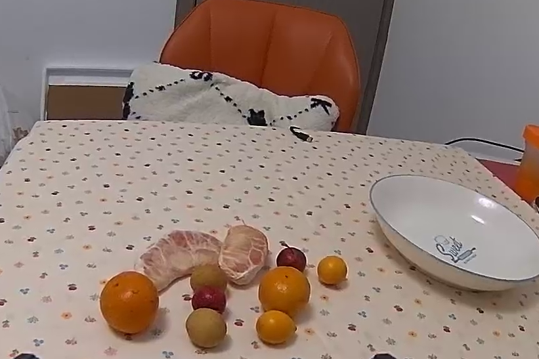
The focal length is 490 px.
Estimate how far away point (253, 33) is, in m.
1.115
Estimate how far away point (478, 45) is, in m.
1.302
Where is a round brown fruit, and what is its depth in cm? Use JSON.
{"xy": [206, 329], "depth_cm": 32.3}
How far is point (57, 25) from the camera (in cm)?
166.9
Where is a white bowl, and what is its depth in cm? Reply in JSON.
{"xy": [461, 237], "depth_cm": 49.8}
